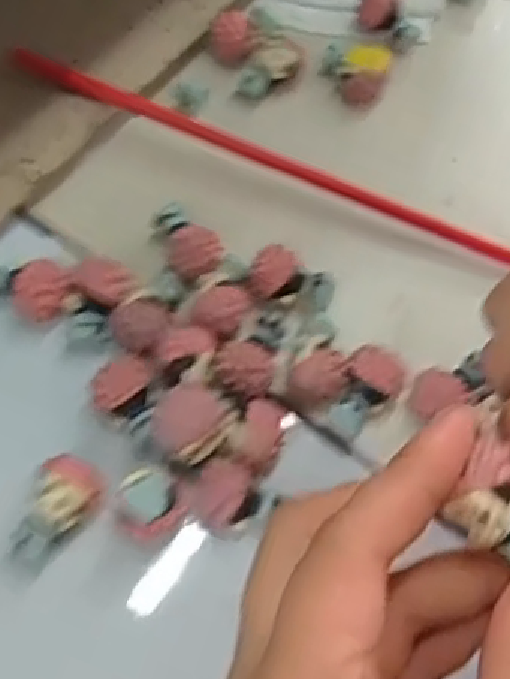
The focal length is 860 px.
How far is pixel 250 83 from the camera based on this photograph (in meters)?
0.330

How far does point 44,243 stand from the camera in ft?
0.985

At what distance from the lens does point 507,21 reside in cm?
36.6

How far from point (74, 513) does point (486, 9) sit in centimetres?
27.3

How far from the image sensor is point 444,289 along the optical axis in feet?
1.019

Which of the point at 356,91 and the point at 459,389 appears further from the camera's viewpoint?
the point at 356,91

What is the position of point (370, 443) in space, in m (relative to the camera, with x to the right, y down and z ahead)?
(0.038, 0.033, 0.286)

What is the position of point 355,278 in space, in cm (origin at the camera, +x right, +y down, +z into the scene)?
(3.7, -2.3, 31.7)

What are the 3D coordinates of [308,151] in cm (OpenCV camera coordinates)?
(2.1, -7.5, 33.5)

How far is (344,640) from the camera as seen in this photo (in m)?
0.160

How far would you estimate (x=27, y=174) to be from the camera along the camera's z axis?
0.985 ft

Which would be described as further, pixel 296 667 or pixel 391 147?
pixel 391 147

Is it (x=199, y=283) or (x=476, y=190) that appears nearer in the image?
(x=199, y=283)

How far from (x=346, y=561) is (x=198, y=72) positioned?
22.2 cm

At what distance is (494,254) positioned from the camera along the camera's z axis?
0.311 m

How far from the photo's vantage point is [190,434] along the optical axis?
0.849 ft

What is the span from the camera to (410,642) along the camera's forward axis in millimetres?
191

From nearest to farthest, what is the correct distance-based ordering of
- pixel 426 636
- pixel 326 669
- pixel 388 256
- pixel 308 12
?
1. pixel 326 669
2. pixel 426 636
3. pixel 388 256
4. pixel 308 12

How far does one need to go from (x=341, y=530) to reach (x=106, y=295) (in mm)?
140

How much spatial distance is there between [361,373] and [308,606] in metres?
0.130

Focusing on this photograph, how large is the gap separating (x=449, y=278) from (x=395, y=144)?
0.207ft

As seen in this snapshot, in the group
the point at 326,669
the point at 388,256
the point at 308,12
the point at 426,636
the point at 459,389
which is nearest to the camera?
the point at 326,669

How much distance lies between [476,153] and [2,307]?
0.193m
